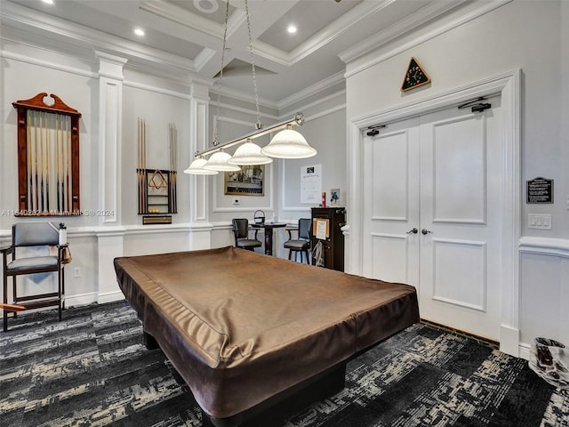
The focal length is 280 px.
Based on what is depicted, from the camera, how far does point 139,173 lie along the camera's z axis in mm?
4035

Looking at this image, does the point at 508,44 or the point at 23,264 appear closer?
the point at 508,44

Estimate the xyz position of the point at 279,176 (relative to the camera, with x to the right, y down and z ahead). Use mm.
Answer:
(-100, -755, 5727)

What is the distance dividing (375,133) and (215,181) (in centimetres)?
281

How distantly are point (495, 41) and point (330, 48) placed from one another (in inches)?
70.7

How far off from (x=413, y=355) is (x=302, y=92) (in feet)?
14.3

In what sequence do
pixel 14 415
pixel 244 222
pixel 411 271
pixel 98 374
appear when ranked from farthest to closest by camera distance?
pixel 244 222, pixel 411 271, pixel 98 374, pixel 14 415

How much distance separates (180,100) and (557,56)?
14.4ft

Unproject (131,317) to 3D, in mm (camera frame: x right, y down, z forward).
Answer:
(-1730, 1168, 3158)

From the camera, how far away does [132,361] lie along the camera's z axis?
7.34 feet

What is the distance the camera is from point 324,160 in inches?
190

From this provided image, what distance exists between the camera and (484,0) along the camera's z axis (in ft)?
8.18

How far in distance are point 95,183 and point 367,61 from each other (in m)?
3.82

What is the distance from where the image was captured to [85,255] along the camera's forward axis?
11.9 ft

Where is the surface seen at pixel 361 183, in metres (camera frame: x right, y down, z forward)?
(0.99, -0.38, 3.59)

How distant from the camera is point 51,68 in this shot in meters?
3.40

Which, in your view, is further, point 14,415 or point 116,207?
point 116,207

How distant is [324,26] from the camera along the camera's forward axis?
3389mm

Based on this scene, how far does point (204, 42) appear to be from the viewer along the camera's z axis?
3.52 meters

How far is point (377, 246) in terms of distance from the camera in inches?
136

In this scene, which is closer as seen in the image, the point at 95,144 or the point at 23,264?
the point at 23,264

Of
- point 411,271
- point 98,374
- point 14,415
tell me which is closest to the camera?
point 14,415

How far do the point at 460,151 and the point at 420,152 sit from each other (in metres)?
0.40
